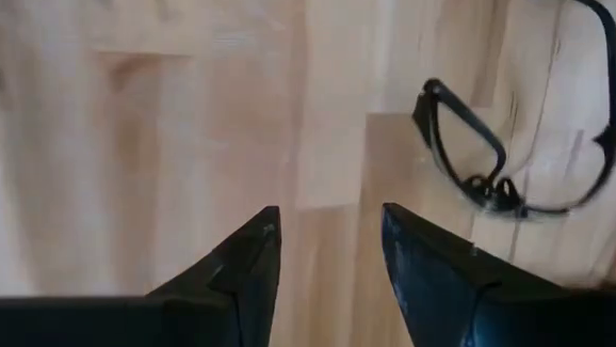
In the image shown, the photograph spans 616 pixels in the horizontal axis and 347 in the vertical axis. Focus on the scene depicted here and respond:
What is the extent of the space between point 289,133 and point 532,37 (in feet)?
0.56

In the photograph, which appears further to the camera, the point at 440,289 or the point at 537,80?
the point at 537,80

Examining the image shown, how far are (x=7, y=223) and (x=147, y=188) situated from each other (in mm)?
60

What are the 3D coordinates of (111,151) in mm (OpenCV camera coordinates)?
(-91, -10, 156)

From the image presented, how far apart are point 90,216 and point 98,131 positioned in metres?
0.04

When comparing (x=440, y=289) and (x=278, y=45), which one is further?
(x=278, y=45)

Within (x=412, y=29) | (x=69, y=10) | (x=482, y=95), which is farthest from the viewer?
(x=482, y=95)

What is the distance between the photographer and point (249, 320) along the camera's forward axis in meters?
0.07

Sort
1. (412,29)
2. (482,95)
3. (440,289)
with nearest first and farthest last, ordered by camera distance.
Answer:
(440,289), (412,29), (482,95)

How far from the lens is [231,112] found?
17.0cm

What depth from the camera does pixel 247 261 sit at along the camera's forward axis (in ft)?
0.23

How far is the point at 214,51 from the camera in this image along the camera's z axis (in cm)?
16.0

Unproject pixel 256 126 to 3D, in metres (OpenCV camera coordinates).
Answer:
(-0.026, -0.024, 0.176)

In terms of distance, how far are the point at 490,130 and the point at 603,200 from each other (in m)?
0.14

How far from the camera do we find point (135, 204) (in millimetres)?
165

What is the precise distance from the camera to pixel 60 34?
5.44 inches

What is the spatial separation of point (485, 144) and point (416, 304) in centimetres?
17.7

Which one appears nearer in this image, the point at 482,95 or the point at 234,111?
the point at 234,111

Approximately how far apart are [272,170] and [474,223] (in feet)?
0.50

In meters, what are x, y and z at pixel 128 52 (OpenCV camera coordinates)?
(-0.079, -0.053, 0.148)

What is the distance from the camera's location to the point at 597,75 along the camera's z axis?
248mm

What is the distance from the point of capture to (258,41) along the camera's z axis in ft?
0.54

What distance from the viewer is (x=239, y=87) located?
0.17 meters
